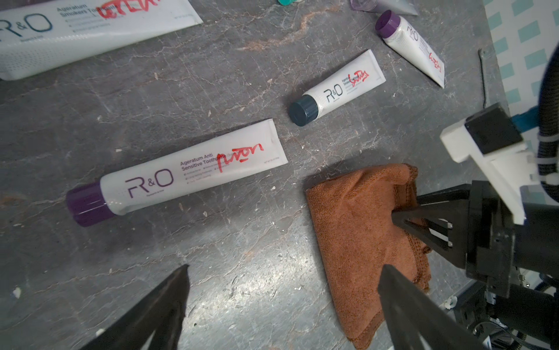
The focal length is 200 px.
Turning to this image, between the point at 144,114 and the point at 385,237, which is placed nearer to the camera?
the point at 144,114

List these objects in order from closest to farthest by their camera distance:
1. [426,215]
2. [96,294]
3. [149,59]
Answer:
[96,294] → [149,59] → [426,215]

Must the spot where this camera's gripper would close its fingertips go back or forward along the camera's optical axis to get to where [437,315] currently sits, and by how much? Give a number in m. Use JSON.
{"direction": "back", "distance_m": 0.031}

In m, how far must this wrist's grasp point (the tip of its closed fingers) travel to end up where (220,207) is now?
0.113

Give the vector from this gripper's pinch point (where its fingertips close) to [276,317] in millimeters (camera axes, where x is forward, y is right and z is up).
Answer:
(105, -4, -90)

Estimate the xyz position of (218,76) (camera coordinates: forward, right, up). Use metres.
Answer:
(0.202, -0.064, 0.091)

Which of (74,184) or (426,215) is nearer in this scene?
(74,184)

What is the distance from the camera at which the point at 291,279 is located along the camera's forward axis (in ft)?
0.688

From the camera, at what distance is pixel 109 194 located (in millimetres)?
136

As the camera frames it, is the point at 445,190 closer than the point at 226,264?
No

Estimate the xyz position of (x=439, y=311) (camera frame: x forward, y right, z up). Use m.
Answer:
(0.066, 0.054, -0.045)

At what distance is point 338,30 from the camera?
0.883 ft

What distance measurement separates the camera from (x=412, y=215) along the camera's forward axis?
234 mm

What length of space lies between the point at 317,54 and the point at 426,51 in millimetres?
197

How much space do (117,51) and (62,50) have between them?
0.119ft

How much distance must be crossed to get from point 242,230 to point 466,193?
25.0cm

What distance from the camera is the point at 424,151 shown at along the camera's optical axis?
314mm

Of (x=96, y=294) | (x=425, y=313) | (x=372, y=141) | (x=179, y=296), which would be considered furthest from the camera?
(x=372, y=141)

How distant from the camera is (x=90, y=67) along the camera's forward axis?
163mm

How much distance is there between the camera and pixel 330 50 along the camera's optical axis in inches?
10.27

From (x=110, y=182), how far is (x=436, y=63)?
18.30 inches

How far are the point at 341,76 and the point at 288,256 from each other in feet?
0.668

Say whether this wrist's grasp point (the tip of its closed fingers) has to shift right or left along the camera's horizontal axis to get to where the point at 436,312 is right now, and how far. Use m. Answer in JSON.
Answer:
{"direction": "right", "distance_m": 0.053}

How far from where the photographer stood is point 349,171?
25.2 cm

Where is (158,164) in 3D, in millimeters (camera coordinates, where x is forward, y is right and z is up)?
(153, -96, 5)

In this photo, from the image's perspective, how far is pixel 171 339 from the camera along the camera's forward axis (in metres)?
0.083

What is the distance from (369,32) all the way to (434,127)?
18.2 cm
